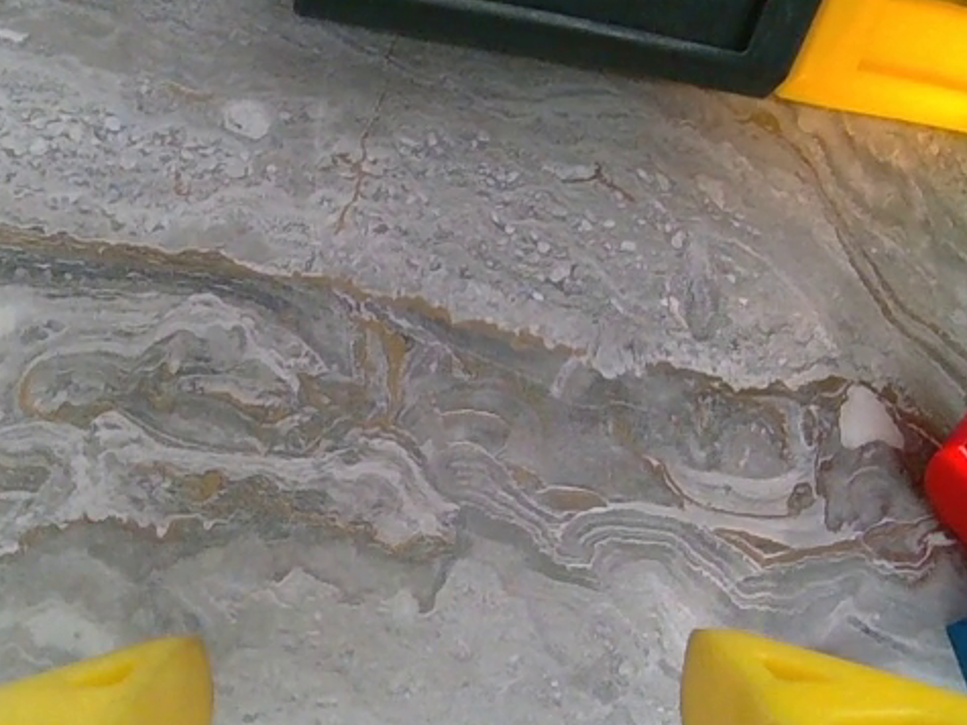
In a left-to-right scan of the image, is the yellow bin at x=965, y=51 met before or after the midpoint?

after

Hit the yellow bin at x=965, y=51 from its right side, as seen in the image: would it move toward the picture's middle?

yes

